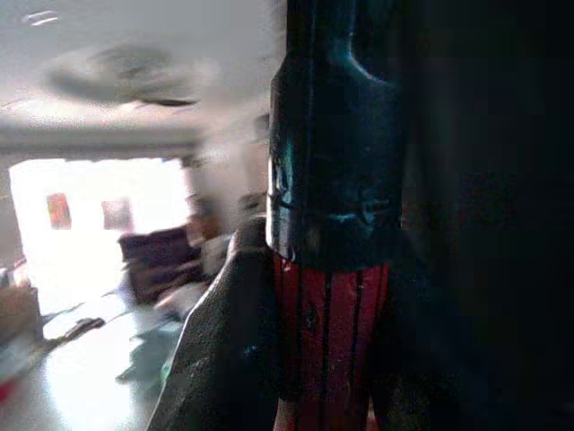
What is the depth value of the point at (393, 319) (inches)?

It's roughly 2.4 inches from the lens.

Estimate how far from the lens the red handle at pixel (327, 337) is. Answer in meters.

Looks like 0.063 meters.

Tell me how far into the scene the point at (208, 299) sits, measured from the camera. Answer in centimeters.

It's about 6.6 centimeters away.

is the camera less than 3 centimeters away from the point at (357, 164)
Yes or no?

no

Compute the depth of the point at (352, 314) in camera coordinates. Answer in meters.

Roughly 0.062 meters from the viewpoint.

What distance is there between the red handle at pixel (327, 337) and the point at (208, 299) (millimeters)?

Approximately 22 millimeters.

